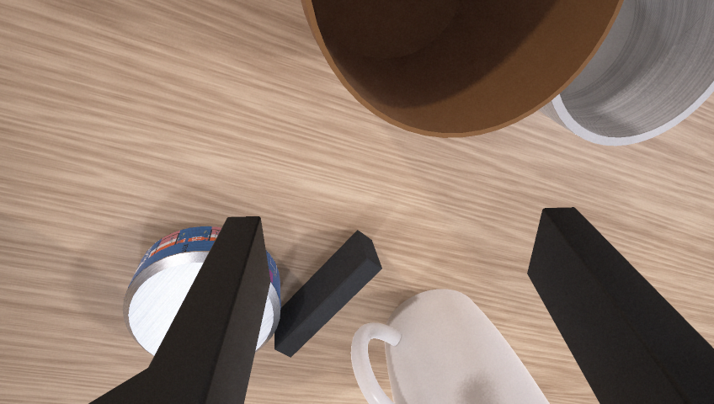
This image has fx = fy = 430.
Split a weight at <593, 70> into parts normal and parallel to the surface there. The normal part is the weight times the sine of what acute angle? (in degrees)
90
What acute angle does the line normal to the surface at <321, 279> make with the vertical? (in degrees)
90
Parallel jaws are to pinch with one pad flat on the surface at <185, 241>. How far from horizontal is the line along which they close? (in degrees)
0
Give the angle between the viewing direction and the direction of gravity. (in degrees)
29
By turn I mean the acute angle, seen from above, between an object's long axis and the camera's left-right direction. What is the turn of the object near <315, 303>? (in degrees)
47
